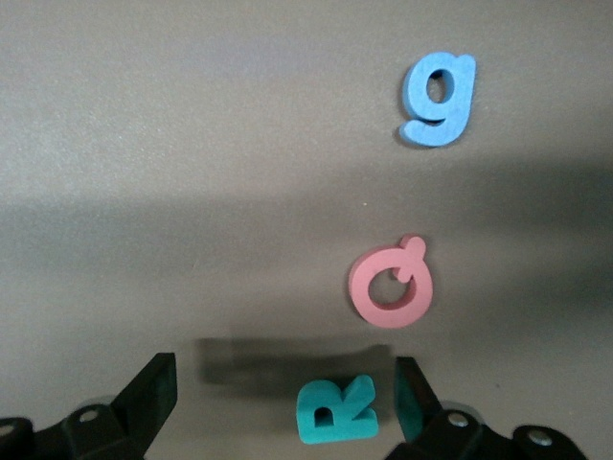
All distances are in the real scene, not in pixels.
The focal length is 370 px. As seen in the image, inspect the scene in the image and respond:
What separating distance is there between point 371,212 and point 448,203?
31 mm

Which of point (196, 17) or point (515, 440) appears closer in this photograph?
point (515, 440)

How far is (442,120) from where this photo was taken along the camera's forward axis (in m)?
0.137

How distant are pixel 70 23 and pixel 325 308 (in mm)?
145

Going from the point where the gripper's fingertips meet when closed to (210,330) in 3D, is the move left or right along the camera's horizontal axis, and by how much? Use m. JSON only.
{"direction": "left", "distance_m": 0.031}

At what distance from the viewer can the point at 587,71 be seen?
0.140 meters

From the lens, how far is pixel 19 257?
0.150m

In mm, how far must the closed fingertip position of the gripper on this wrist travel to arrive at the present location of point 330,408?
24

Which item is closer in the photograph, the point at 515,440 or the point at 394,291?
the point at 515,440

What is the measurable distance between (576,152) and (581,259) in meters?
0.044

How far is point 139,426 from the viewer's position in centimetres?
11.8

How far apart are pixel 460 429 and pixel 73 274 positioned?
152 millimetres

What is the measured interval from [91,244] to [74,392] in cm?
6.7

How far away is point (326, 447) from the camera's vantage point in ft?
0.543

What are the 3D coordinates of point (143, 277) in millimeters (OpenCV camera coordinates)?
(-68, 18, 152)

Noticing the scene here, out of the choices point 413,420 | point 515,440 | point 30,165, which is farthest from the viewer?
point 30,165

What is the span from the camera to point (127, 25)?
0.446ft

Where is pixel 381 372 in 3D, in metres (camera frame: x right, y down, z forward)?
(0.031, 0.060, 0.160)

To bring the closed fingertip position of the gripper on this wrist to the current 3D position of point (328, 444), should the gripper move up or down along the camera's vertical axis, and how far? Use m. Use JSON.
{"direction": "down", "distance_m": 0.032}

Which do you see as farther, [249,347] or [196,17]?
[249,347]

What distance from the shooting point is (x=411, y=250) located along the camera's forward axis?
0.471ft

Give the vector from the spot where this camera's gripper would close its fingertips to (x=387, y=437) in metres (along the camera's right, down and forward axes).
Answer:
(0.045, 0.029, 0.001)

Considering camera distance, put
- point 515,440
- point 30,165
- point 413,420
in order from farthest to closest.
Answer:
point 30,165, point 413,420, point 515,440

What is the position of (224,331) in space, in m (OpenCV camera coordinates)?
(-0.036, 0.041, 0.156)

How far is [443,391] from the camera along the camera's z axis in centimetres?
16.1

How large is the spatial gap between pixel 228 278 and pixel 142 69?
8.6 centimetres

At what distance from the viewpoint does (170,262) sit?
15.1 centimetres
